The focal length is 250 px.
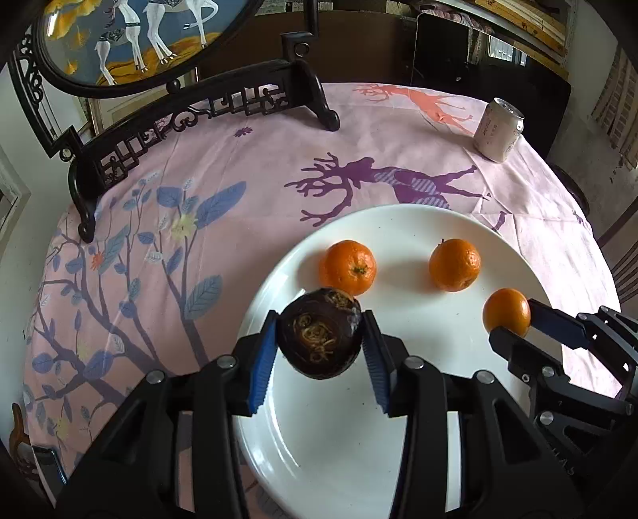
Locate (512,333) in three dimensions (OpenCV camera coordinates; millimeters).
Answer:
(111, 46, 102)

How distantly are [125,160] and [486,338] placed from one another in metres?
0.463

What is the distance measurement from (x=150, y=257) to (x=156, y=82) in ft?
0.698

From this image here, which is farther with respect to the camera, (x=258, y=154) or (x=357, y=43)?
(x=357, y=43)

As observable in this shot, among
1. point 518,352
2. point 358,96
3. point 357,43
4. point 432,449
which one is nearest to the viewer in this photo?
point 432,449

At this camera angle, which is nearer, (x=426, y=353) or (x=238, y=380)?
(x=238, y=380)

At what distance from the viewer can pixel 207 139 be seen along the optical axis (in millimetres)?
301

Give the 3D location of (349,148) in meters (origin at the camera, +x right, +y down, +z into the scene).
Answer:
(0.038, -0.128, 0.280)

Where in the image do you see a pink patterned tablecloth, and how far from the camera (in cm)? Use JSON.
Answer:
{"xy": [239, 168], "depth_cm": 26.1}

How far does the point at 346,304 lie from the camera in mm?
115

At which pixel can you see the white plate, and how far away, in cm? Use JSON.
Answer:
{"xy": [339, 438], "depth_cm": 12.5}

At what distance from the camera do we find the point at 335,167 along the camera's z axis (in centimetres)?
25.7

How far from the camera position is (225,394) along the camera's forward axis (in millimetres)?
66

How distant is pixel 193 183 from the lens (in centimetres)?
24.9

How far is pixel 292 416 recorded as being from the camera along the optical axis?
130 millimetres

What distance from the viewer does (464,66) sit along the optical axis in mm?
1416

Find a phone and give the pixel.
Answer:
[48, 463]

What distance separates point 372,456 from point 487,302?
0.126 m

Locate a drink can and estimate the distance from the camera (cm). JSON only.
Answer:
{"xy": [499, 129], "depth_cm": 24.3}

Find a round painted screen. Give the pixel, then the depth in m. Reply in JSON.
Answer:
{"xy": [191, 99], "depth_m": 0.238}

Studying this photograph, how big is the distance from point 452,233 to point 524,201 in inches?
6.62

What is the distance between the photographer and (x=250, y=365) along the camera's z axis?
0.078 meters

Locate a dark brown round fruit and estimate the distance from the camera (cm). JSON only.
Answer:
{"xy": [319, 333], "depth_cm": 10.5}
